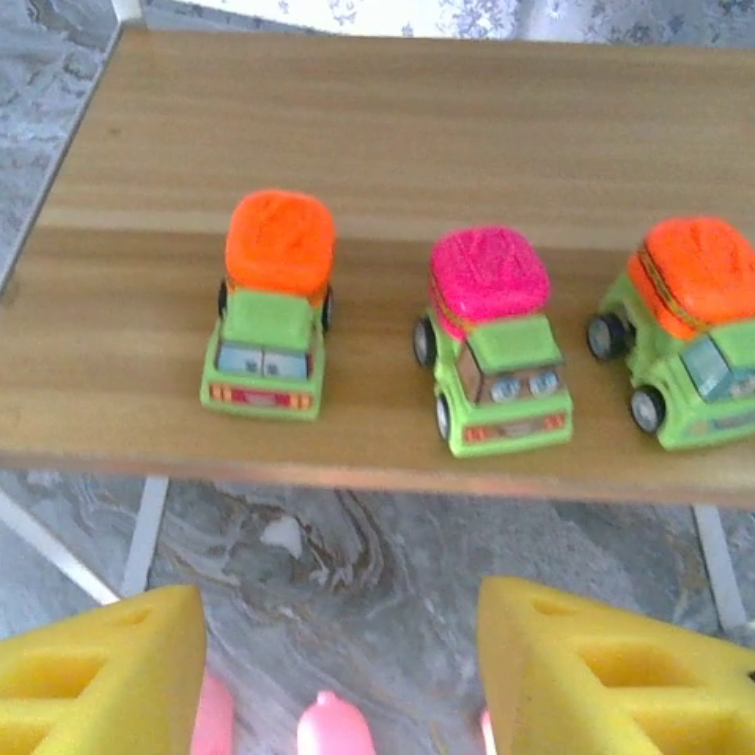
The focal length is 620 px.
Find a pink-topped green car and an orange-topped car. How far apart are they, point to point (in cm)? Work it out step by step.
Pink-topped green car: pixel (483, 337), depth ≈ 13.7 cm
Orange-topped car: pixel (689, 323), depth ≈ 14.1 cm
Offset across the image ≈ 4.9 cm
Depth offset = 14.1 − 13.7 = 0.4 cm
Total distance = √(offset across the image² + depth offset²) = √(4.9² + 0.4²) = 4.9 cm
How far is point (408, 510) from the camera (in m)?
0.31
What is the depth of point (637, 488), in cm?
15.0
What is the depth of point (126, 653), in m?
0.07
